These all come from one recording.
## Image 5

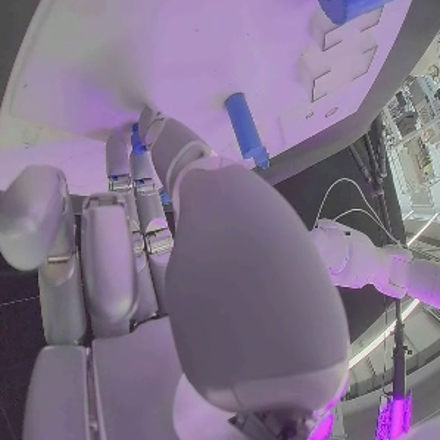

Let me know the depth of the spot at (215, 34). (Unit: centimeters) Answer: ~9.1 cm
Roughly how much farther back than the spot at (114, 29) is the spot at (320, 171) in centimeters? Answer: ~66.1 cm
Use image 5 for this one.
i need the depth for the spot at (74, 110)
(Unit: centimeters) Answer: ~8.9 cm
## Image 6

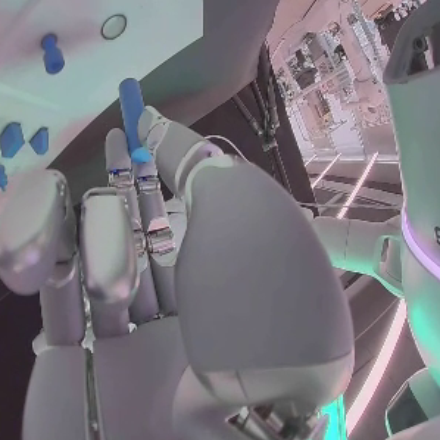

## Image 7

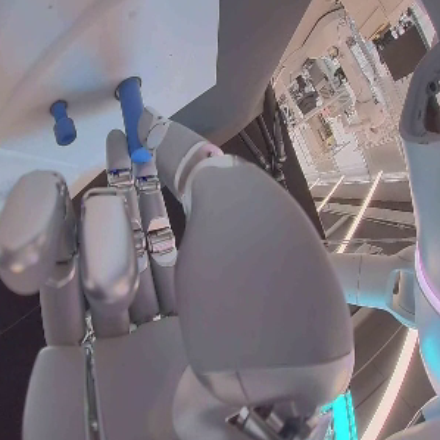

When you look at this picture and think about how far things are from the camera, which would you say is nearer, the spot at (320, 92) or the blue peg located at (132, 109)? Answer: the blue peg located at (132, 109)
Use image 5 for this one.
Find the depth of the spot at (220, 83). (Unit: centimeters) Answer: ~12.7 cm
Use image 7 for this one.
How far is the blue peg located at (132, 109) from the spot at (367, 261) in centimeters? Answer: ~47.5 cm
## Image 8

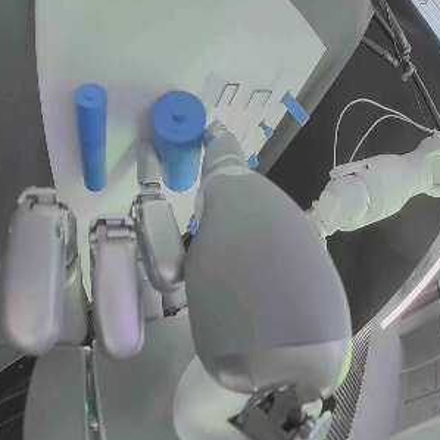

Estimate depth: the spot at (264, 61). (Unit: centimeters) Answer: ~15.7 cm
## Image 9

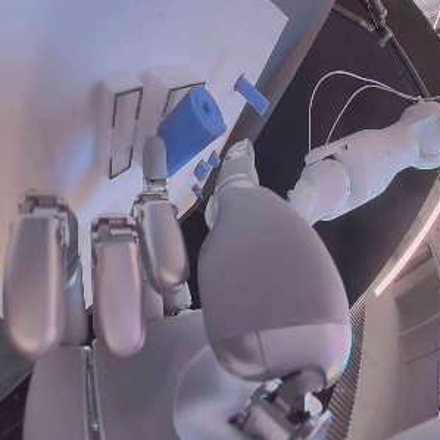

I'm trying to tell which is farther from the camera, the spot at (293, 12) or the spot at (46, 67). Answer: the spot at (293, 12)
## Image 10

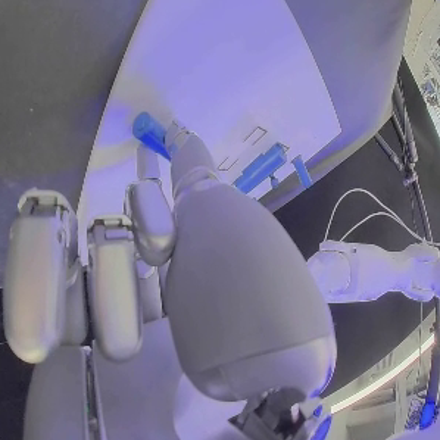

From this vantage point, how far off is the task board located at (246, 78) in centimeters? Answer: ~12.0 cm
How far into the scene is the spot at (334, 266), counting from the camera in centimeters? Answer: ~36.6 cm
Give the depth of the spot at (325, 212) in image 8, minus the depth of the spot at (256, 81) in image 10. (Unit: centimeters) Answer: 24.3 cm
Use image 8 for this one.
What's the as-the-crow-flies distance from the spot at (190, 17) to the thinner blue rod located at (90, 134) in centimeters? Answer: ~6.8 cm
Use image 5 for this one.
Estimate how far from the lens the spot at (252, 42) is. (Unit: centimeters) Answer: ~10.6 cm
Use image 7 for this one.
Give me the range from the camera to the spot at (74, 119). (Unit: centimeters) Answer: ~10.3 cm
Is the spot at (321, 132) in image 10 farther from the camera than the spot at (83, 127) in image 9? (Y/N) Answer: Y
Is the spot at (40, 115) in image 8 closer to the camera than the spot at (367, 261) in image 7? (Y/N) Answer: Y
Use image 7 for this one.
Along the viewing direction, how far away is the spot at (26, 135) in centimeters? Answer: ~7.9 cm
